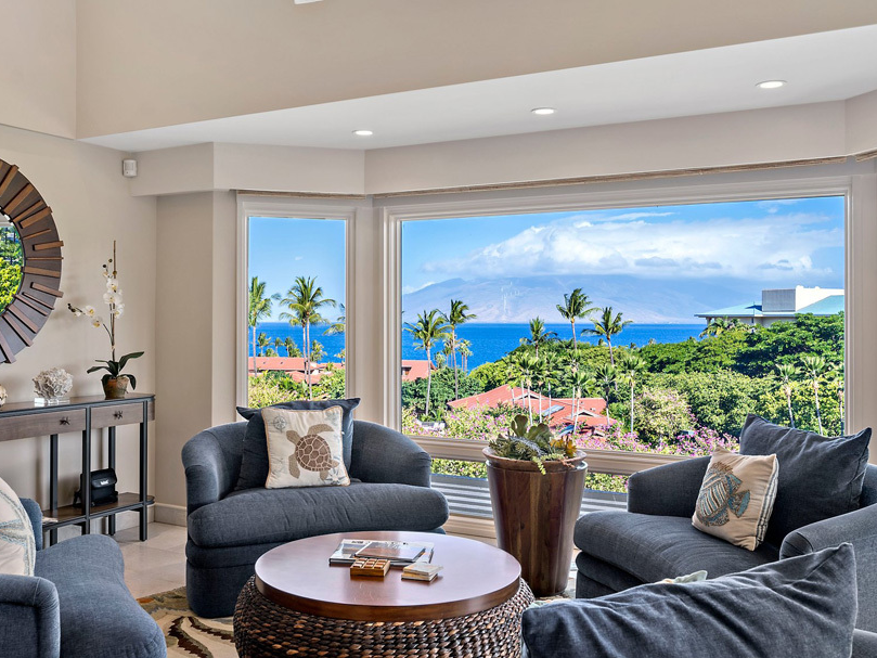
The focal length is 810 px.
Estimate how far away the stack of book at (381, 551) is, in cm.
287.1
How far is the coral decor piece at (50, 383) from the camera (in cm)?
449.6
